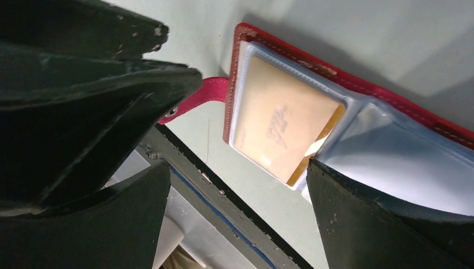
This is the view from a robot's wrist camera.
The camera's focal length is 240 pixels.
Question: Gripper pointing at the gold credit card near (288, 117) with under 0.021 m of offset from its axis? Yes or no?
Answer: no

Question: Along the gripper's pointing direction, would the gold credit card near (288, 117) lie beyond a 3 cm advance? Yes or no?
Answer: no

